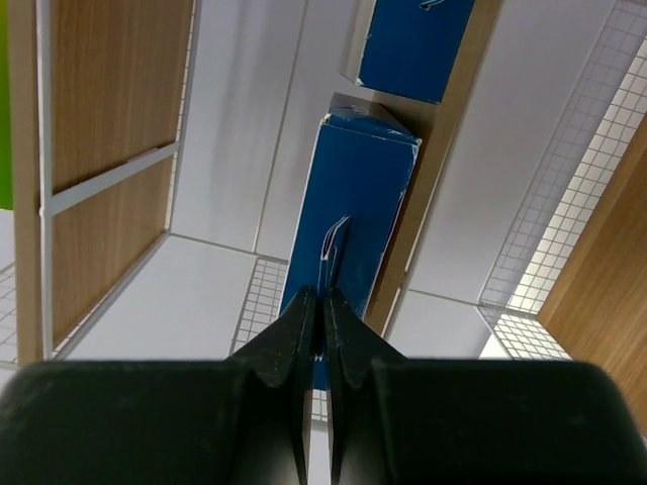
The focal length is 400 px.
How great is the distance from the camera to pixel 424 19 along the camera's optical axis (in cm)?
14.1

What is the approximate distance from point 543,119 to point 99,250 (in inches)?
14.44

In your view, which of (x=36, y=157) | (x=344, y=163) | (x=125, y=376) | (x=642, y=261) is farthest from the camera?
(x=642, y=261)

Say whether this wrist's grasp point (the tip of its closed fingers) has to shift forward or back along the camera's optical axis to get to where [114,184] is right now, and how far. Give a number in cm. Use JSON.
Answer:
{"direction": "forward", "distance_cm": 8.9}

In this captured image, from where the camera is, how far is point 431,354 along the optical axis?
52.2 cm

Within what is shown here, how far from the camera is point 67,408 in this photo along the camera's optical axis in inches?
1.22

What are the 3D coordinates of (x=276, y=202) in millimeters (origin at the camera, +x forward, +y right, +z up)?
(371, -42, 36)

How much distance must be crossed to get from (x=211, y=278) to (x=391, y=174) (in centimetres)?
24.5

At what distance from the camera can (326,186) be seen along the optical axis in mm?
135

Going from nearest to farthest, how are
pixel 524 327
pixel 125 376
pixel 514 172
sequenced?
1. pixel 125 376
2. pixel 514 172
3. pixel 524 327

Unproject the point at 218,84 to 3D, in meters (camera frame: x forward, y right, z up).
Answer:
(0.332, -0.086, 0.131)

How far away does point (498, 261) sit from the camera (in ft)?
1.304

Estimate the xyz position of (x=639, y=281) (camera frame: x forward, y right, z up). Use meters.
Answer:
(0.310, 0.250, -0.032)

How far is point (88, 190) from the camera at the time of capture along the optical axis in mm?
205

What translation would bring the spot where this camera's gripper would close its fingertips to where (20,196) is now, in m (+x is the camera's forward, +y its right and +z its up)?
(0.018, -0.125, 0.038)

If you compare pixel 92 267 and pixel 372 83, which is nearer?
pixel 372 83

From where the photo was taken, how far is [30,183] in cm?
16.5

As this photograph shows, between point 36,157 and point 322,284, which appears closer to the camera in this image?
point 322,284

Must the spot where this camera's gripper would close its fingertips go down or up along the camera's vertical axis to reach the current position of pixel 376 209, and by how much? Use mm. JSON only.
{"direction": "up", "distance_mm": 30}

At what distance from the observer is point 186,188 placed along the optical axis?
36.4 centimetres

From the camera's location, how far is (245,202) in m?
0.370

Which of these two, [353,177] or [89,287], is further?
[89,287]

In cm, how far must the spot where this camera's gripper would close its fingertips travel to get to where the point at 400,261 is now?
5.0

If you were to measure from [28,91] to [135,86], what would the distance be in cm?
9.3

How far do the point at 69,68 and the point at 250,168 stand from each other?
0.197 metres

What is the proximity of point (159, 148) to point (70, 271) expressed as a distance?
13.0cm

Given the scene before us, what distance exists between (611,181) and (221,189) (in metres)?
0.357
